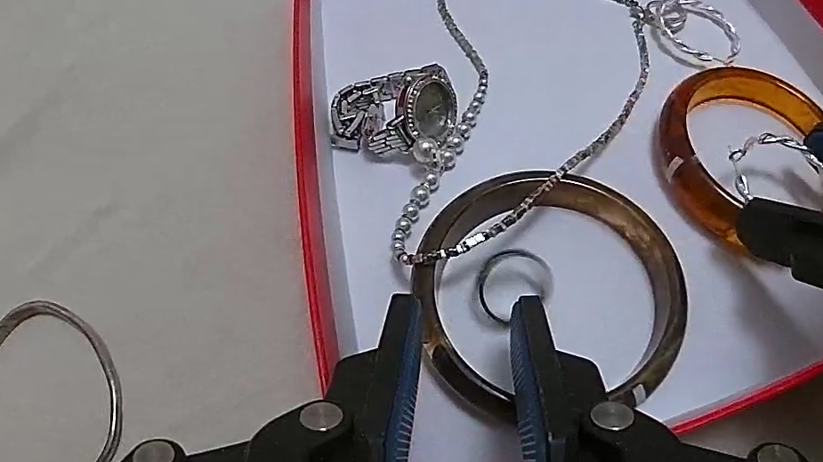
Operator: how far away is the red box at (x=310, y=135) from the camera in this shot
A. 33.0 centimeters
B. 15.2 centimeters
C. 71.7 centimeters
Robot: B
Operator: Give an estimate of the overall length of the watch at (x=417, y=113).
A. 2.7 centimeters
B. 6.5 centimeters
C. 4.1 centimeters
Robot: C
Operator: The watch at (x=417, y=113) — depth?
A. 9.2 centimeters
B. 16.9 centimeters
Robot: B
